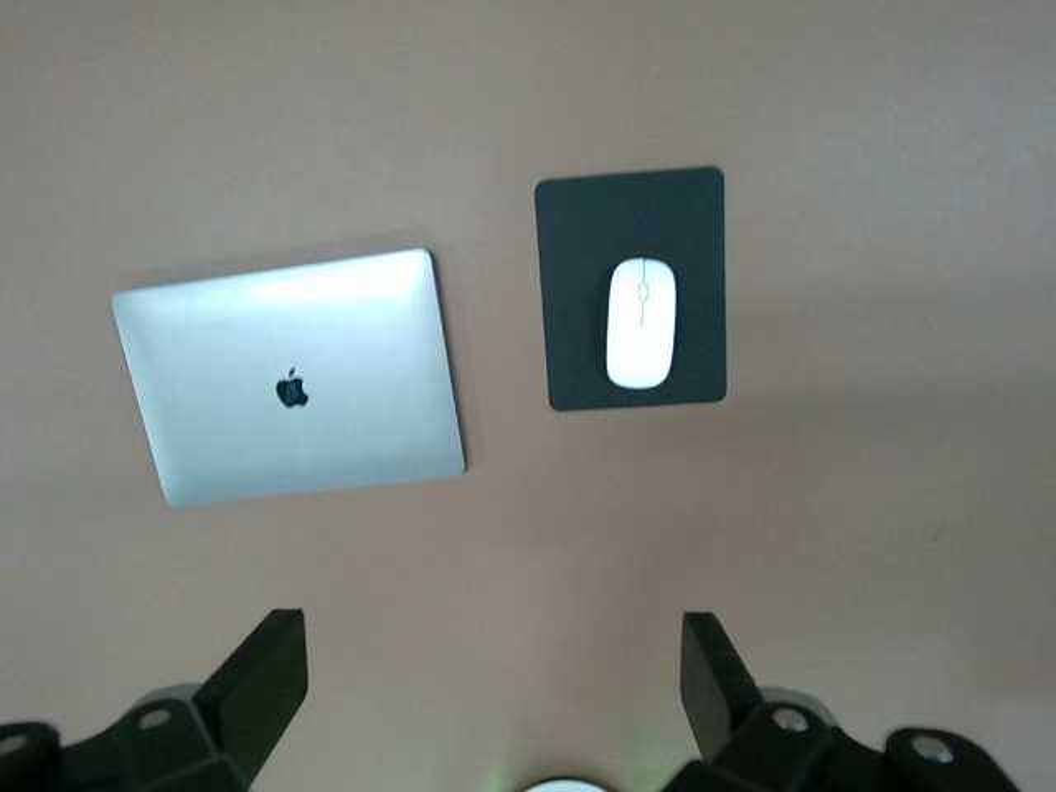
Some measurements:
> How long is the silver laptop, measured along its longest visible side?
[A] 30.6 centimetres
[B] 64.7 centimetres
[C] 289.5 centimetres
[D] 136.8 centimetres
[A] 30.6 centimetres
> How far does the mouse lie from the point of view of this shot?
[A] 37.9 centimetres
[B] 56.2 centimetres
[B] 56.2 centimetres
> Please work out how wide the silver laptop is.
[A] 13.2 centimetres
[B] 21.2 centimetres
[B] 21.2 centimetres
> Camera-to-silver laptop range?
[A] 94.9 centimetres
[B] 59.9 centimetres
[B] 59.9 centimetres
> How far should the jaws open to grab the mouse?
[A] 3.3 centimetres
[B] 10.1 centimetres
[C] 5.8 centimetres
[C] 5.8 centimetres
